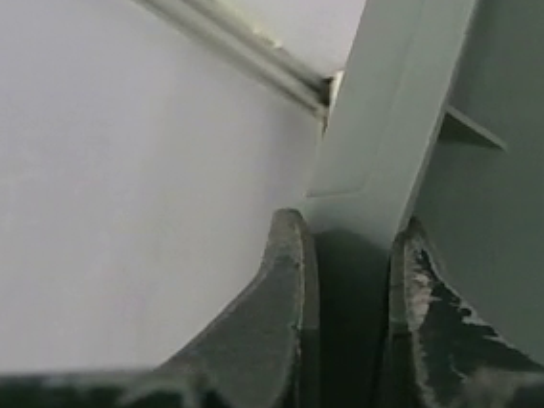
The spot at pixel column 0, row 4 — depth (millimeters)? about 563 mm
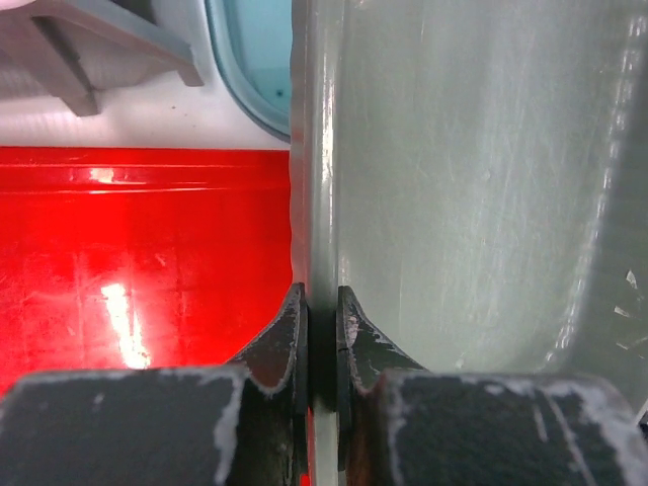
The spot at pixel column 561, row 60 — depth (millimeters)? about 211 mm
